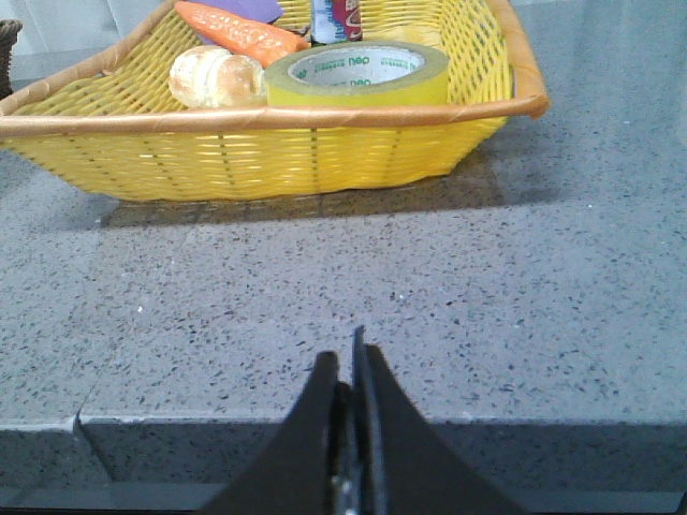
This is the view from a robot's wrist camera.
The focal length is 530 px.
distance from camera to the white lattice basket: Not in frame
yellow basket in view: True
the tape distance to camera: 36.3 cm
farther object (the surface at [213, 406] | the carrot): The carrot
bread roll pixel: [216, 78]
